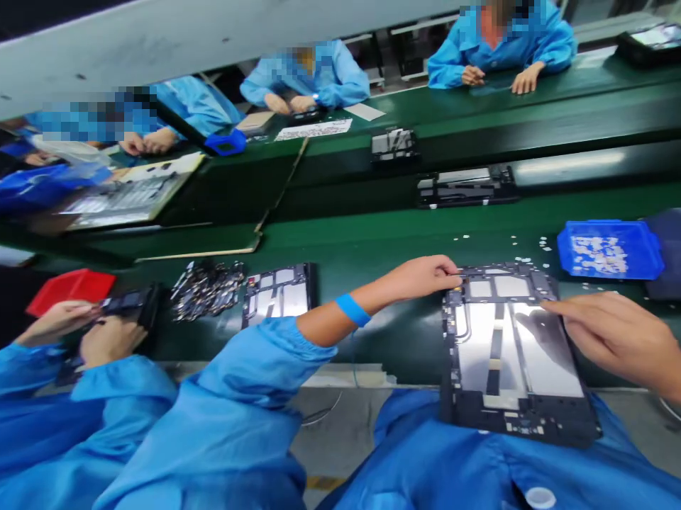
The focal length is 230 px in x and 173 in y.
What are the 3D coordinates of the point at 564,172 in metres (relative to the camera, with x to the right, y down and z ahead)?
(0.542, -0.273, 0.422)

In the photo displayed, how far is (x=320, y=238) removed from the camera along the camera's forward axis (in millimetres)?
638

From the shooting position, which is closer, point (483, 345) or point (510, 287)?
point (483, 345)

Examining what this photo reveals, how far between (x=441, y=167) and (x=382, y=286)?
0.520 meters

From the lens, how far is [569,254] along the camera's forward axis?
0.304 m

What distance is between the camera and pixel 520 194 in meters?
0.446

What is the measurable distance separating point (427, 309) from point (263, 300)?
0.377m

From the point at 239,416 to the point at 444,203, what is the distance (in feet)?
1.873

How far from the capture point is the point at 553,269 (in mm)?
341

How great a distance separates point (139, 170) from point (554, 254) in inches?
67.52

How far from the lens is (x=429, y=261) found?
31.4 cm

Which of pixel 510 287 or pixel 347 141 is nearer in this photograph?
pixel 510 287

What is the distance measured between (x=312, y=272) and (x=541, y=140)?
0.766 metres

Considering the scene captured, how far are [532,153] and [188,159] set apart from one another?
137.8 cm

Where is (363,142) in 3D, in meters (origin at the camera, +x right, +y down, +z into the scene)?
(0.080, -0.513, 0.796)

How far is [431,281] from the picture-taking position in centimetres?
29.7

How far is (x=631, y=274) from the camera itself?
26.9 centimetres

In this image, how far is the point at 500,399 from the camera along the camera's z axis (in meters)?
0.220

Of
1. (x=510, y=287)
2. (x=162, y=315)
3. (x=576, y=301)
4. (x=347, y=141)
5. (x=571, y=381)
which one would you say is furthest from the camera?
(x=347, y=141)

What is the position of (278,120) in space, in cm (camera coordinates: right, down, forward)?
(-25.1, -78.0, 111.7)

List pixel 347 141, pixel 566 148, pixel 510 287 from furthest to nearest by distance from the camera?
pixel 347 141 → pixel 566 148 → pixel 510 287

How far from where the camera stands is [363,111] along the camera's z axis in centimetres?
91.6

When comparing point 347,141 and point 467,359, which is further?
point 347,141
